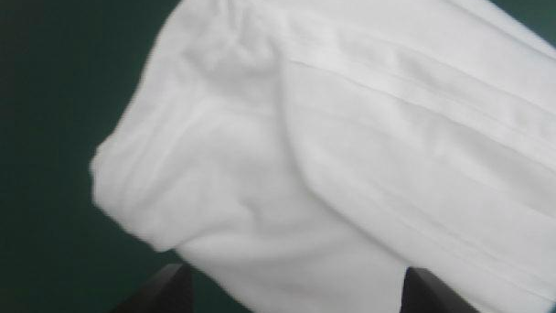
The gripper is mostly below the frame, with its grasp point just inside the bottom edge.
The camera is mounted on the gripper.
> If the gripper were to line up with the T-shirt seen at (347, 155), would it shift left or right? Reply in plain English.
The T-shirt seen at (347, 155) lies to the gripper's right.
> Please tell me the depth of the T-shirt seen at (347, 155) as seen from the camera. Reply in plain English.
The T-shirt seen at (347, 155) sits 9.3 inches from the camera.
